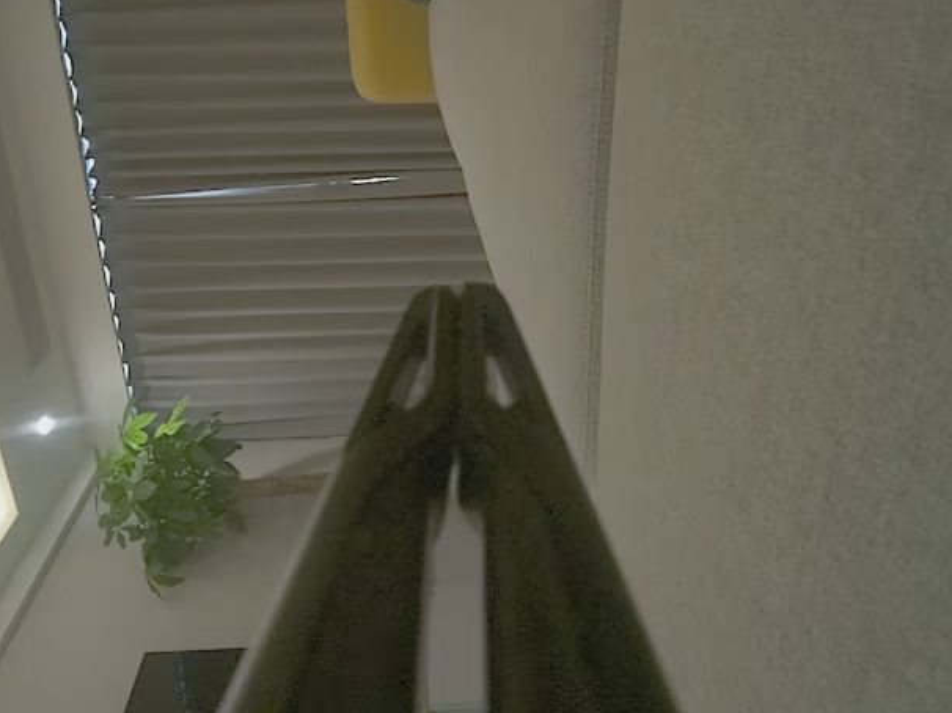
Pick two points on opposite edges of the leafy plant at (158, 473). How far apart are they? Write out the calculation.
Physical size ≈ 65.8 cm
Endpoints: (122, 430), (212, 539)
Apparent size = sqrt((212 - 122)^2 + (539 - 430)^2) = 141 px
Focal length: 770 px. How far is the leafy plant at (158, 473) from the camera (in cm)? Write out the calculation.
Distance from the camera = focal length * physical size / apparent size = 770 * 65.8 / 141 = 359.3 cm
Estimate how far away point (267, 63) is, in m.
3.79
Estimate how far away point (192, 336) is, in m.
4.25
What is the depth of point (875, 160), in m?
0.18
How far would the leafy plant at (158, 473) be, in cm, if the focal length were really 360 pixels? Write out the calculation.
Distance from the camera = focal length * physical size / apparent size = 360 * 65.8 / 141 = 168.0 cm
